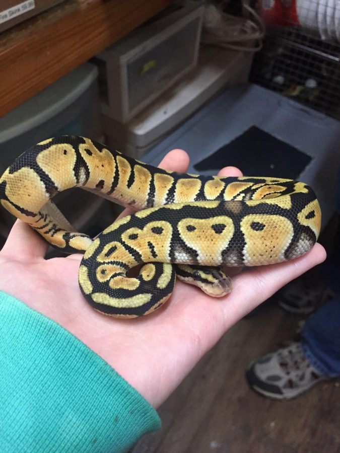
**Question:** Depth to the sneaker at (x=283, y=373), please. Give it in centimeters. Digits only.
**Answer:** 154.9

